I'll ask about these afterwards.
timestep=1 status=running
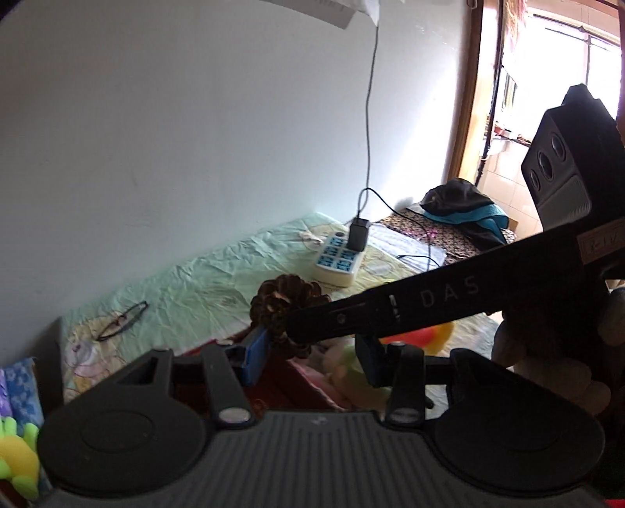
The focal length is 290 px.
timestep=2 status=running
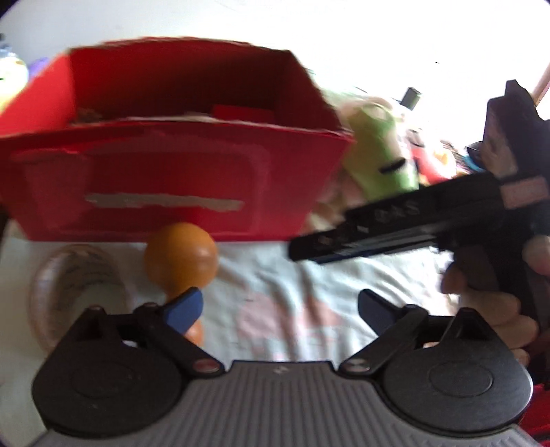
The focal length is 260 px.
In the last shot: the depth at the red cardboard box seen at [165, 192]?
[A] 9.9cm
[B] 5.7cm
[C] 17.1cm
[C] 17.1cm
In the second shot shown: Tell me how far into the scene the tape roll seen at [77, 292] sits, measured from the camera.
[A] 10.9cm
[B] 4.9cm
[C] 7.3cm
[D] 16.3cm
[D] 16.3cm
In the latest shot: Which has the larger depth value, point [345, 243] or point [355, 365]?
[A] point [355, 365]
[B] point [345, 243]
[B] point [345, 243]
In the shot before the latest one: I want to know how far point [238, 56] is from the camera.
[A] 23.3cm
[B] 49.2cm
[B] 49.2cm
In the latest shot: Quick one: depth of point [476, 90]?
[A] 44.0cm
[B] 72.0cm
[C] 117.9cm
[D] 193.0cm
[B] 72.0cm
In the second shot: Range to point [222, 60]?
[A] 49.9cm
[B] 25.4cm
[B] 25.4cm
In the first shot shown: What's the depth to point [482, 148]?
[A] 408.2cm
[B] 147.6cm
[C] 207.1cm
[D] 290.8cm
[B] 147.6cm
